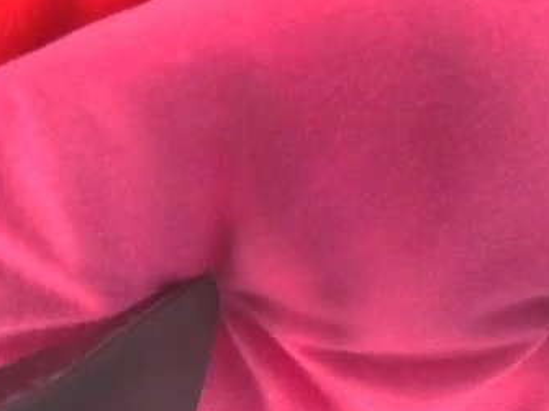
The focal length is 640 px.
What's the camera depth reading for pixel column 462, row 182?
Options: 23.0 centimeters | 11.5 centimeters
11.5 centimeters
What's the distance to pixel column 462, row 251 from the camera position?
Options: 103.2 centimeters | 50.3 centimeters | 24.5 centimeters | 12.0 centimeters
12.0 centimeters
I'm checking: pixel column 476, row 126 further than 20 centimeters from the camera?
Options: No | Yes
No
So how far is pixel column 476, row 126 from pixel column 7, row 195?
Options: 3.4 centimeters | 8.8 centimeters | 14.1 centimeters | 5.5 centimeters
8.8 centimeters
How far into the scene is pixel column 305, row 41, counting from the camera?
Options: 20.7 centimeters | 3.0 centimeters | 10.9 centimeters | 5.7 centimeters
10.9 centimeters
How far away from the viewer does pixel column 7, row 195 sit?
Options: 2.1 centimeters | 3.8 centimeters | 7.0 centimeters | 12.8 centimeters
12.8 centimeters
I'd like the distance from the camera to pixel column 261, row 58.
Options: 6.5 centimeters | 11.1 centimeters
11.1 centimeters
Depth estimate for pixel column 171, row 92, please.
Options: 22.8 centimeters | 11.5 centimeters | 45.0 centimeters | 89.0 centimeters
11.5 centimeters
